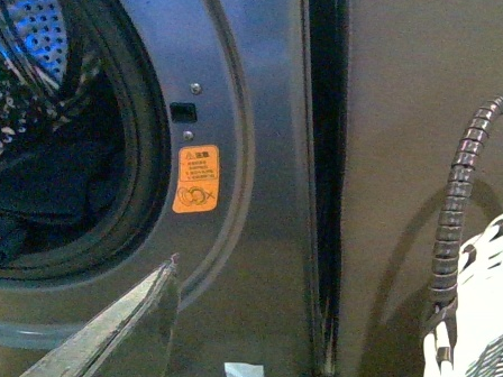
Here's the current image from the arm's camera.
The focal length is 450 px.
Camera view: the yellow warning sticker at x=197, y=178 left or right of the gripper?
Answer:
Left
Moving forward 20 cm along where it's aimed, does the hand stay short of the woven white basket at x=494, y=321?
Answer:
No
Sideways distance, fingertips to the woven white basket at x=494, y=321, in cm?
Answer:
Right 11.8 cm
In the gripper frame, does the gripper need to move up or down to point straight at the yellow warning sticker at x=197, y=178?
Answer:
Down
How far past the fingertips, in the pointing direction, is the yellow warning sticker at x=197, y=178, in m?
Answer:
0.219 m
